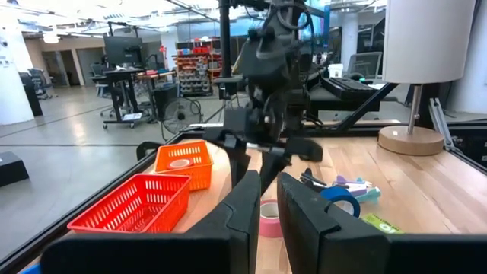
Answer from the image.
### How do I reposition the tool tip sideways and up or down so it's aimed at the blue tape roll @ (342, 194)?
right: 0.140 m and down: 0.155 m

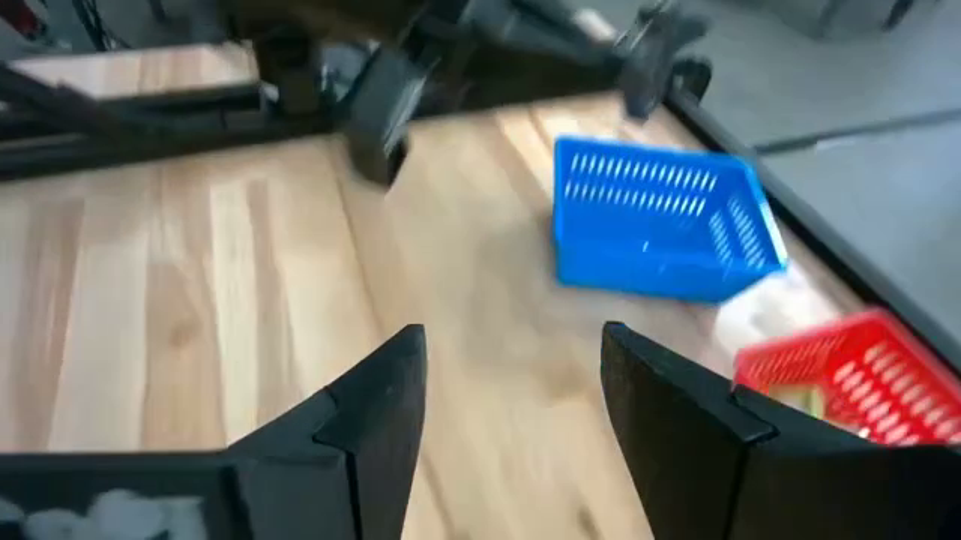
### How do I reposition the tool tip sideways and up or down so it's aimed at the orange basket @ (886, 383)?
right: 0.238 m and down: 0.112 m

